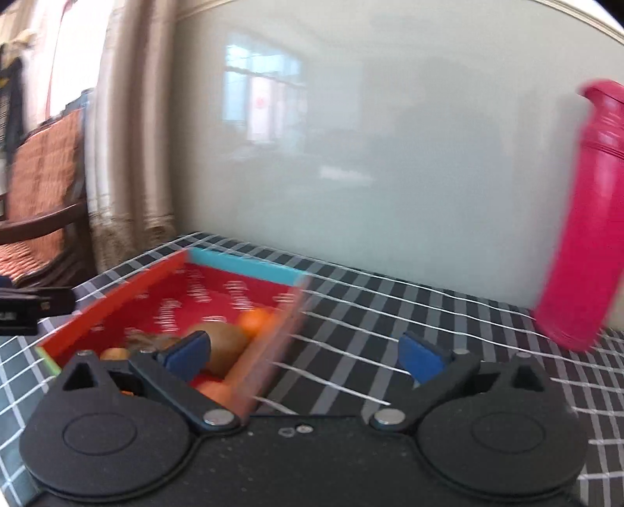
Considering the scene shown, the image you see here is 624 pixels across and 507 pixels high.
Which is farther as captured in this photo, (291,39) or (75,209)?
(75,209)

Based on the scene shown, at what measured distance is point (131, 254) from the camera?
59.3cm

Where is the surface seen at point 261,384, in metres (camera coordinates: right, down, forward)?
(-0.038, 0.104, 0.235)

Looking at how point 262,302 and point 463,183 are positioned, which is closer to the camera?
point 262,302

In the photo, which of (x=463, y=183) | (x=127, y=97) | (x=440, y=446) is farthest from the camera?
(x=127, y=97)

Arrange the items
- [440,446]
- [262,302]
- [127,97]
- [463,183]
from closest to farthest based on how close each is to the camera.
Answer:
[440,446], [262,302], [463,183], [127,97]

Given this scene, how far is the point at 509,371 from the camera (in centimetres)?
6.7

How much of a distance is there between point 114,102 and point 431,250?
69.2 cm

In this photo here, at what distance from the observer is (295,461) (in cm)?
4.4

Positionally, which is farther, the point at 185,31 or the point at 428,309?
the point at 185,31

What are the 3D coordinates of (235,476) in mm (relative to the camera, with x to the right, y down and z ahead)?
(-12, 37, 40)

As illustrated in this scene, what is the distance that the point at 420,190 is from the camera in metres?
0.420

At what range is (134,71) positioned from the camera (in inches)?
17.70

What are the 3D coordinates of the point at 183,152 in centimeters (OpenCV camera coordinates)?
(-28.2, -25.8, 59.4)

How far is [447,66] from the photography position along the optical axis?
32.8 cm

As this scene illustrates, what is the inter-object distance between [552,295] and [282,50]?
60.2 centimetres

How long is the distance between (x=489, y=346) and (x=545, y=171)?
282 millimetres

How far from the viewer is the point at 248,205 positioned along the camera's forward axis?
0.566m

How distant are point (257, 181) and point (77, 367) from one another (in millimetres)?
514

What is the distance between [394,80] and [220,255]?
1.218ft

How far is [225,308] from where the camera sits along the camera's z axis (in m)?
0.343

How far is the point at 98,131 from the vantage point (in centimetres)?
47.6

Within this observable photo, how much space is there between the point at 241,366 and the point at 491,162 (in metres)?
0.429
